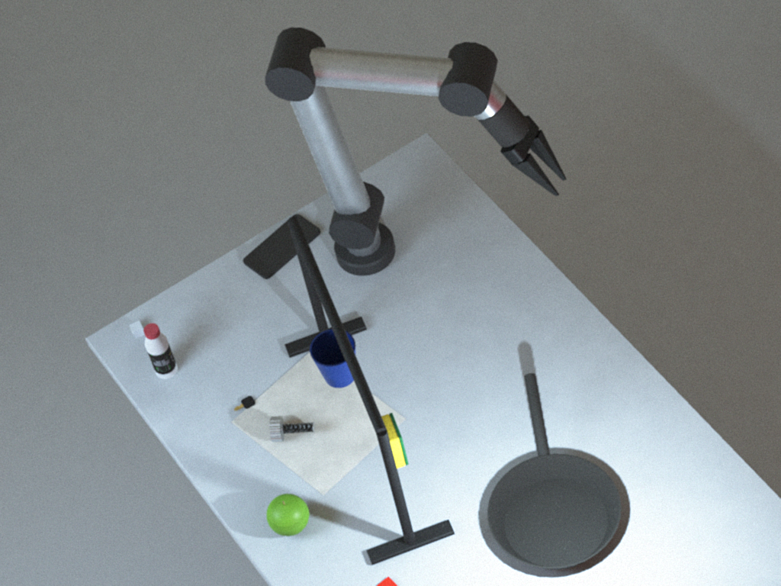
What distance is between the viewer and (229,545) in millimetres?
5026

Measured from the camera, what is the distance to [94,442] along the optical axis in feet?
17.214

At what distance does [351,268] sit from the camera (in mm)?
4509

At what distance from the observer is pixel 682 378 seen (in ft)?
16.805

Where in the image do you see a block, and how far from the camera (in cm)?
[136,329], 449.7 cm

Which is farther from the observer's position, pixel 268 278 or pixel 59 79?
pixel 59 79

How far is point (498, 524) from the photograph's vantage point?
4.109m

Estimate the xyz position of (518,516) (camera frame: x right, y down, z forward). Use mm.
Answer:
(231, 405, 4133)

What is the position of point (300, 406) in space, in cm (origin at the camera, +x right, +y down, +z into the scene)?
(-17.1, 21.6, 435.3)

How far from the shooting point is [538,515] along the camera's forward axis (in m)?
4.128

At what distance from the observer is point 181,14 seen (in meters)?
6.048

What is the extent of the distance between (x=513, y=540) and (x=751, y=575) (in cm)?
42.7

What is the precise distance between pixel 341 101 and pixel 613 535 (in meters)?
2.037

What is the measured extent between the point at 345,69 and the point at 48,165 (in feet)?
6.136

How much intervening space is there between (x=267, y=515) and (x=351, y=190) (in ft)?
2.141

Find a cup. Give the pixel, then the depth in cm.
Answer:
[332,359], 405.8 cm

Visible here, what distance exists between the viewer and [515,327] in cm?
439.4

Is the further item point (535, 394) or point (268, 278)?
point (268, 278)

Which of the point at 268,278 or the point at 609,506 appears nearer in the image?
the point at 609,506
